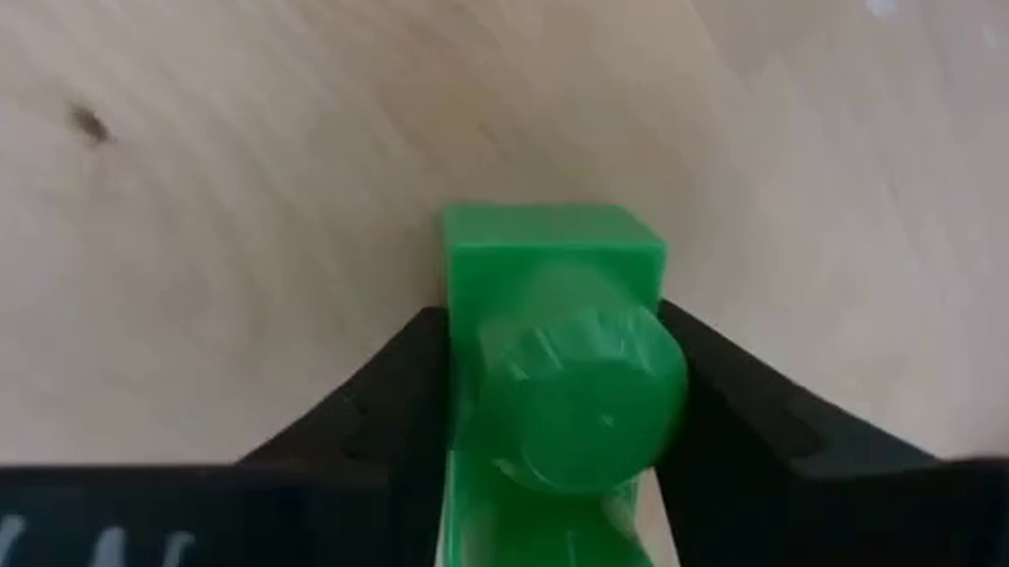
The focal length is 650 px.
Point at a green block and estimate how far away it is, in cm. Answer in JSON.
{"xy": [553, 358], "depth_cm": 7.4}
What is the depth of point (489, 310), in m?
0.088
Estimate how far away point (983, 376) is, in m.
0.132
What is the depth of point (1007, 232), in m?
0.123
